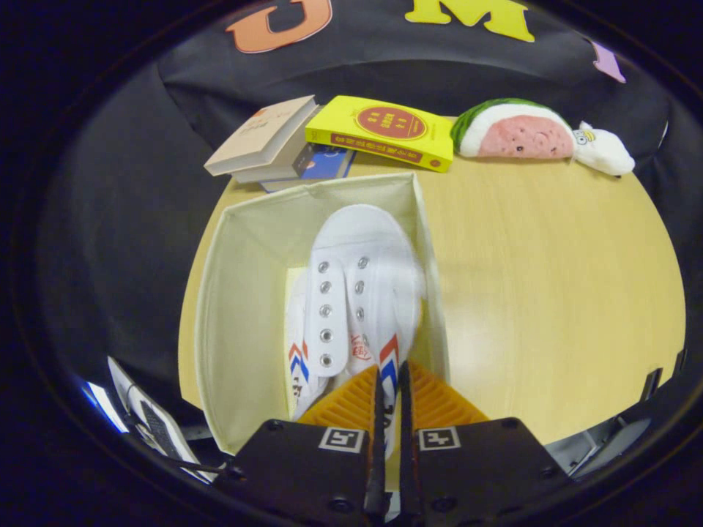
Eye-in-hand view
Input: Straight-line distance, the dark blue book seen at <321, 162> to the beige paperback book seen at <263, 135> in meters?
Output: Roughly 0.137 m.
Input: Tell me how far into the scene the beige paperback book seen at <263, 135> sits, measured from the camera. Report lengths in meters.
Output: 0.356 m or so.
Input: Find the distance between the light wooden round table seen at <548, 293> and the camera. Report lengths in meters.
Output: 0.245 m.
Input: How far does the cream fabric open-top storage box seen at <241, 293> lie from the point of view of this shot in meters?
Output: Close to 0.237 m.
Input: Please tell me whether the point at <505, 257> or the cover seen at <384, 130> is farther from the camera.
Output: The cover seen at <384, 130>.
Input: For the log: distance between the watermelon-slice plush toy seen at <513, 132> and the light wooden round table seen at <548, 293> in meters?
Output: Close to 0.328 m.
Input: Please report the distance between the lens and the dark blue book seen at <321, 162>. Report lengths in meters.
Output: I'd estimate 0.401 m.
